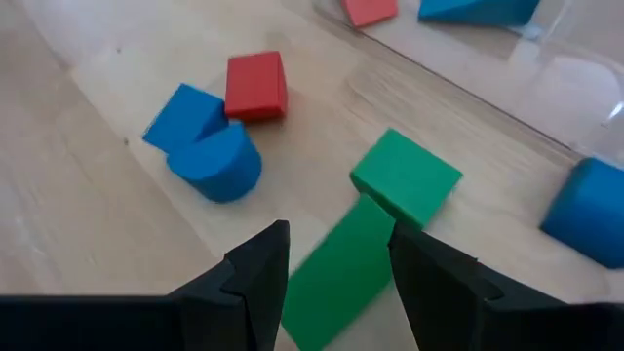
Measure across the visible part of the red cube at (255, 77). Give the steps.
Physical size ≈ 3.8 cm
Edge pixels: (255, 53), (255, 121)
Size in the image = 121 - 53 = 68 px
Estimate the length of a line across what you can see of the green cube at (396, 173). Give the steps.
Physical size ≈ 3.8 cm
Edge pixels: (368, 153), (442, 205)
Size in the image = sqrt((442 - 368)^2 + (205 - 153)^2) = 90 px
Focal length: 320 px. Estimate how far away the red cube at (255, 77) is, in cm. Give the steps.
Depth = focal length * physical size / size in the image = 320 * 3.8 / 68 = 17.9 cm
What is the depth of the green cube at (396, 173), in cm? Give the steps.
Depth = focal length * physical size / size in the image = 320 * 3.8 / 90 = 13.5 cm
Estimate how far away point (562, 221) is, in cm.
12.7
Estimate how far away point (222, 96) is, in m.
0.20
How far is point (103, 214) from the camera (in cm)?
17.2
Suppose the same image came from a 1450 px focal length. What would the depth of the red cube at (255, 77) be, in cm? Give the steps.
Depth = focal length * physical size / size in the image = 1450 * 3.8 / 68 = 81.0 cm
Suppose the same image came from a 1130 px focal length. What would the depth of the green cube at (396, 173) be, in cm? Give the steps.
Depth = focal length * physical size / size in the image = 1130 * 3.8 / 90 = 47.7 cm
